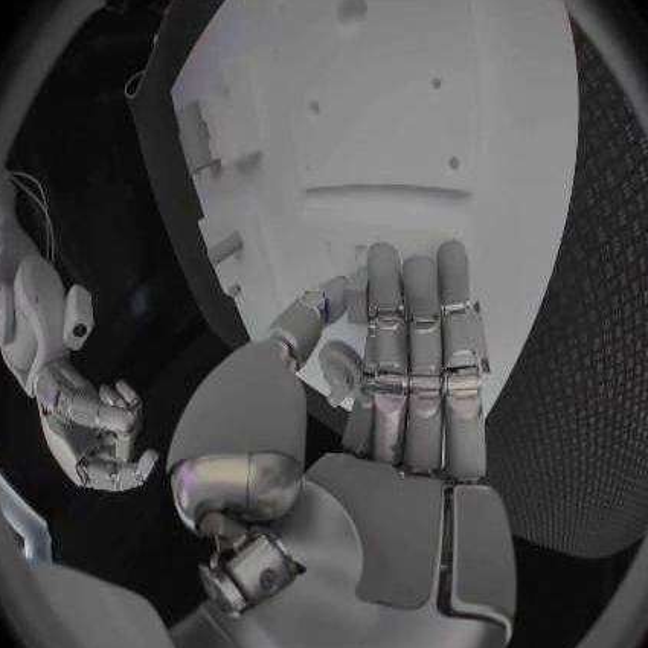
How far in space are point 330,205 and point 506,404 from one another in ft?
0.542

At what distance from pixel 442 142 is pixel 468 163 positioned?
0.013m

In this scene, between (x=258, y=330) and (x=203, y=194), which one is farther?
(x=258, y=330)

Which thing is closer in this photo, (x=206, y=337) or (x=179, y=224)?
(x=179, y=224)

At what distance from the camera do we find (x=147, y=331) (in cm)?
92.6

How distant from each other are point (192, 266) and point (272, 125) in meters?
0.405

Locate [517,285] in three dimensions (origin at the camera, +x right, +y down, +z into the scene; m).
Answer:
(0.098, -0.017, 0.077)

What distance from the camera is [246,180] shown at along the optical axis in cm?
16.3

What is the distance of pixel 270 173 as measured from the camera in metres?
0.142

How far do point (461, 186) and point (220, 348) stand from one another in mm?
1187

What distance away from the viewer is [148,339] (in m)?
0.945

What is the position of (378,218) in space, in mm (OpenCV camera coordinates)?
(30, -48, 110)

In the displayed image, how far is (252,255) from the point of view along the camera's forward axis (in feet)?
0.658

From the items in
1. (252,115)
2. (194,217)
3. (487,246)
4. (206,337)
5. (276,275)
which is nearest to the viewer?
(487,246)

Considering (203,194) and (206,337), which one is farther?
(206,337)

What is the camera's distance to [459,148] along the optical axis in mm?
65

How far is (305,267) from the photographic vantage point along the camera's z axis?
0.562 ft

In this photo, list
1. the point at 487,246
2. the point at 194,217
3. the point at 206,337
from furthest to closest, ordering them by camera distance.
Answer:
1. the point at 206,337
2. the point at 194,217
3. the point at 487,246

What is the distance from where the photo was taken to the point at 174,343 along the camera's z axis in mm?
1005

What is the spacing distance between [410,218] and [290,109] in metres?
0.091

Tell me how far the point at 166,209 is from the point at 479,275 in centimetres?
55.3

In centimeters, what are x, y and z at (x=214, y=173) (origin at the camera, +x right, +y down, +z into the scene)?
(-12.0, -13.3, 19.0)

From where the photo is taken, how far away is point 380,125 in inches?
3.14
